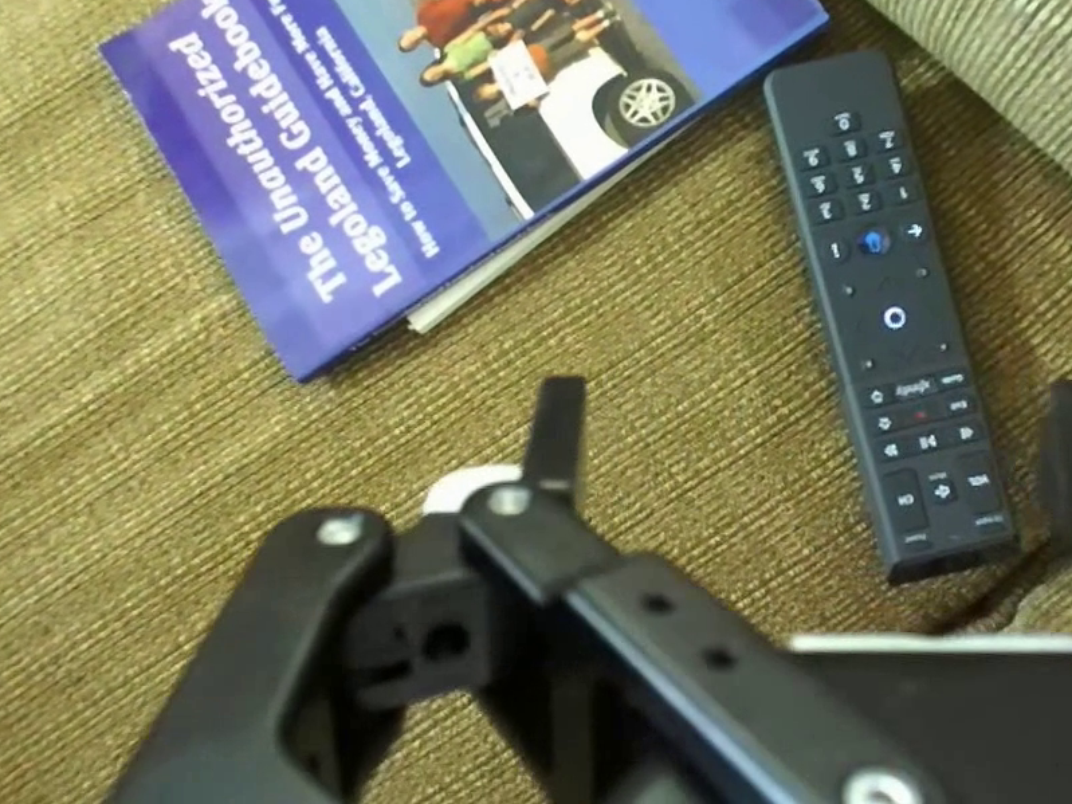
(1) In the real world, how wide is the black remote?
a: 27 mm
b: 17 mm
c: 10 mm
d: 44 mm
Solution: d
(2) How long do you think the black remote is?
a: 558 mm
b: 178 mm
c: 100 mm
d: 315 mm
Solution: b
(3) Say the depth of the seat cushion located at column 46, row 436.
a: 193 mm
b: 365 mm
Solution: b
